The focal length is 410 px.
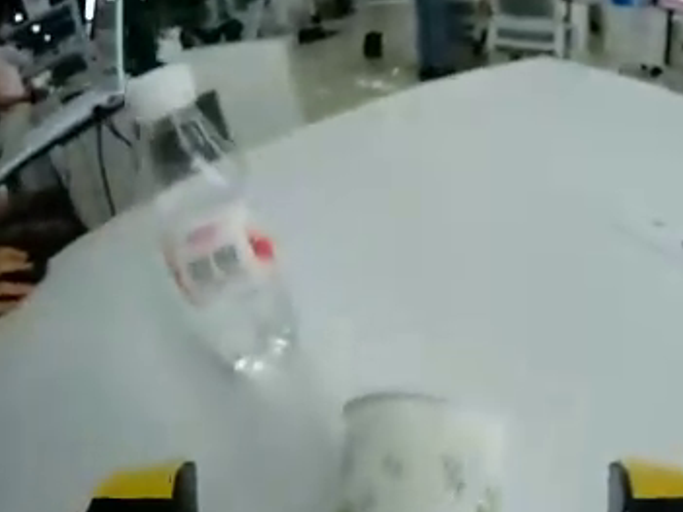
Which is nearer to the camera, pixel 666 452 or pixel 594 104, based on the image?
pixel 666 452

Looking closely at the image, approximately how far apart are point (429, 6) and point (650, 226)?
11.327 feet

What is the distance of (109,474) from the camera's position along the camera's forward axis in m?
0.20

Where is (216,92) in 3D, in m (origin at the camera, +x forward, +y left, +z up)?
(1.776, 0.598, 0.766)

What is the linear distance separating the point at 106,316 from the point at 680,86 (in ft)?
10.91

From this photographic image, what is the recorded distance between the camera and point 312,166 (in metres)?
0.47

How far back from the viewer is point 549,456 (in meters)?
0.16

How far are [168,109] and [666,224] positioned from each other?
0.38 meters

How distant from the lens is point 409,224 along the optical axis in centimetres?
33.8

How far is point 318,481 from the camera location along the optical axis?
0.590 ft

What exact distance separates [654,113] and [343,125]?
50.0 cm

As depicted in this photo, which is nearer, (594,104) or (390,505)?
(390,505)

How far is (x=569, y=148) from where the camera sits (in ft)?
1.36

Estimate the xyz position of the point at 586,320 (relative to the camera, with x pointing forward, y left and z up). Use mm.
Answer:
(222, -151, -38)

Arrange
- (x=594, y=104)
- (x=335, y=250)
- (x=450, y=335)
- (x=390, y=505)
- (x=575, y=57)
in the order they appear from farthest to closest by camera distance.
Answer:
(x=575, y=57)
(x=594, y=104)
(x=335, y=250)
(x=450, y=335)
(x=390, y=505)

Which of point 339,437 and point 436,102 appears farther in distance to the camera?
point 436,102

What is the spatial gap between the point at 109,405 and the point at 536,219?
35.8 cm

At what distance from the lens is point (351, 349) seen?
0.24 metres

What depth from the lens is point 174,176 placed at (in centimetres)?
17.5

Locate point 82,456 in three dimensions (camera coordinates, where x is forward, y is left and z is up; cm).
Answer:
(21.0, 17.7, -12.5)

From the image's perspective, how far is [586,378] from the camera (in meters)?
0.19

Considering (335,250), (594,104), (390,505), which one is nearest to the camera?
(390,505)

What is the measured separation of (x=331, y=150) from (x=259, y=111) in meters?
1.56
